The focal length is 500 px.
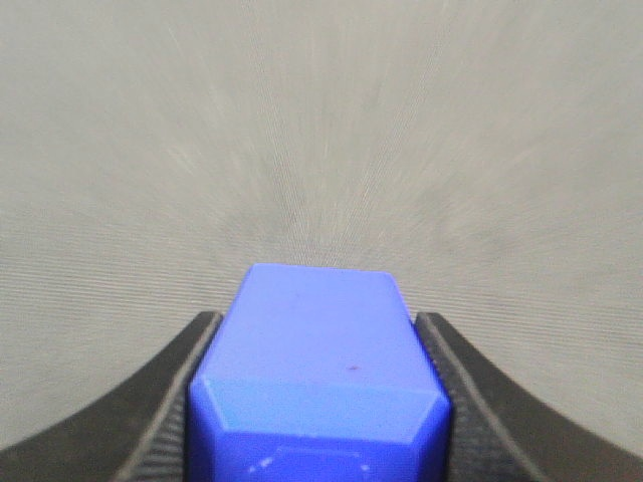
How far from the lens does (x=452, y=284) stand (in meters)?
0.324

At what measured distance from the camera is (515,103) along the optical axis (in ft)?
1.209

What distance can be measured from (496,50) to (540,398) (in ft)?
0.829

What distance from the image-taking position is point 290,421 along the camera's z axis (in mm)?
83

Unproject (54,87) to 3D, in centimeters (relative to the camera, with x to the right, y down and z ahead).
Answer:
(-20.4, -10.5, 38.3)

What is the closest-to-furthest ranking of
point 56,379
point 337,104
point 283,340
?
point 283,340
point 56,379
point 337,104

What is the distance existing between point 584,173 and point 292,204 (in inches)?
8.00

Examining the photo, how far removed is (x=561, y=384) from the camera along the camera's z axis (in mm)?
302

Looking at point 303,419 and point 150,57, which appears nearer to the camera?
point 303,419

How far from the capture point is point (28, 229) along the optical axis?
34.4 cm

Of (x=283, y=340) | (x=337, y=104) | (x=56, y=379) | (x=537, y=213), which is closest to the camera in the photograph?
(x=283, y=340)

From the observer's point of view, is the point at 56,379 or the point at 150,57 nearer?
the point at 56,379

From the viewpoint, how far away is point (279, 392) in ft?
0.284

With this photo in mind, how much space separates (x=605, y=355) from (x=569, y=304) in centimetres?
3.6

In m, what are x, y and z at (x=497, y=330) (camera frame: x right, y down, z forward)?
(0.110, 0.066, 0.313)

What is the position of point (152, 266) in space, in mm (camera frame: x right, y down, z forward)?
(-113, 28, 333)

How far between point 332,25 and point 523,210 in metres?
0.205

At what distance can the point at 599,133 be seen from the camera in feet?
1.176

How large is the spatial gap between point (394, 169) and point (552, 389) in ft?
0.562

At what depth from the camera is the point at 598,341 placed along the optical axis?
0.309 meters

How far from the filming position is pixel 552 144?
0.356m

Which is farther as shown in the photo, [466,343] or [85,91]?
[85,91]

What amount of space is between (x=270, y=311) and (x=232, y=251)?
0.226m
